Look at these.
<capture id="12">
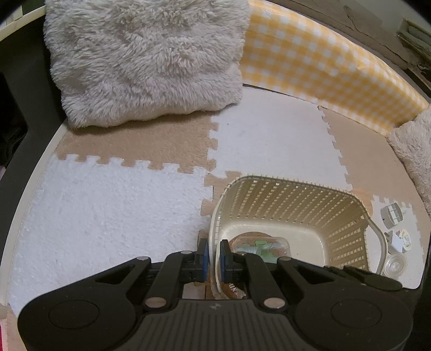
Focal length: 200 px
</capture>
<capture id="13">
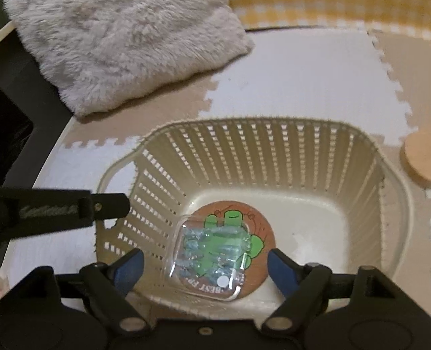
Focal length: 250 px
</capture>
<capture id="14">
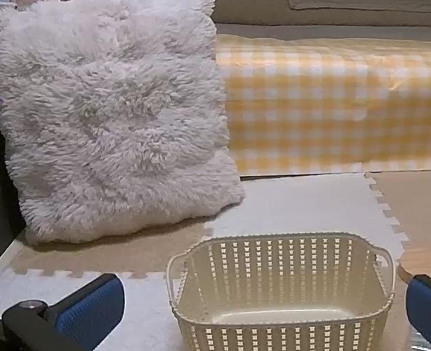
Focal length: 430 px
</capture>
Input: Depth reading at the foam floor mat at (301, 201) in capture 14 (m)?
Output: Around 0.696 m
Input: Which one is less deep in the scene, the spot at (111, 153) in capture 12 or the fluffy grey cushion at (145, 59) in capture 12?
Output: The fluffy grey cushion at (145, 59) in capture 12
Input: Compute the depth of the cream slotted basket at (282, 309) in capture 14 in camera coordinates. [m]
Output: Around 0.458 m
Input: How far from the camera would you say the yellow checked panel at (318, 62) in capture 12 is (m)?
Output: Around 0.343 m
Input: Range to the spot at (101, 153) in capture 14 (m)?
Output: Around 0.581 m
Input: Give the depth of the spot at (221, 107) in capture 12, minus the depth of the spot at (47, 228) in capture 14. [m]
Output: -0.237 m
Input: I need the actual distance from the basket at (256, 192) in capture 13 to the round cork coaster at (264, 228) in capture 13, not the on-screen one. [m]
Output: Around 0.040 m
